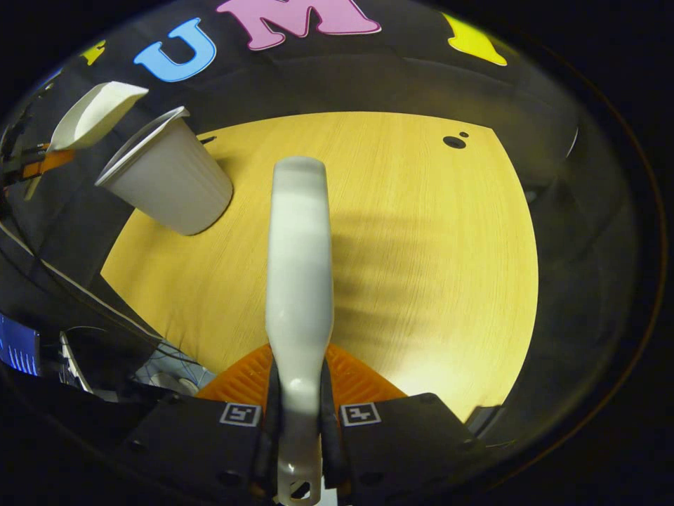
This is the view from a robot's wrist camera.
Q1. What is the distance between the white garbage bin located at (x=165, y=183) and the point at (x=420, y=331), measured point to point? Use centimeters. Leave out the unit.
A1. 44

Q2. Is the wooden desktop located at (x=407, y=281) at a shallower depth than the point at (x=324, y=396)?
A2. No

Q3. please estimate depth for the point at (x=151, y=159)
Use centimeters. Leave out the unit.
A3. 22

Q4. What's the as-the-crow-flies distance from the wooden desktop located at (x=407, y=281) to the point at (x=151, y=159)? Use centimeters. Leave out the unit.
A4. 41

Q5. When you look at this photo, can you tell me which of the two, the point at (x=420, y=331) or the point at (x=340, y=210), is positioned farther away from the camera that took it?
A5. point at (x=340, y=210)

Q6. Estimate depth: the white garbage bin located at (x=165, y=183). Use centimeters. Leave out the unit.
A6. 26

